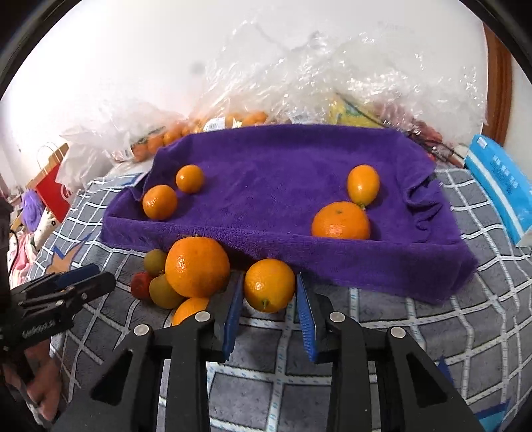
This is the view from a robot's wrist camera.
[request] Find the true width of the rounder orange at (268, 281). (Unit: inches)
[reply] 1.1 inches
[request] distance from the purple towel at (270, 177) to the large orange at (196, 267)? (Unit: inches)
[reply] 5.9 inches
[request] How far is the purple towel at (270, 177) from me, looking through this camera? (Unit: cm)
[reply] 23.0 centimetres
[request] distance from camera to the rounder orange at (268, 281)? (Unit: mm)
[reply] 105 millimetres
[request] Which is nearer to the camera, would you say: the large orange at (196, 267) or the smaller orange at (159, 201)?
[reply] the large orange
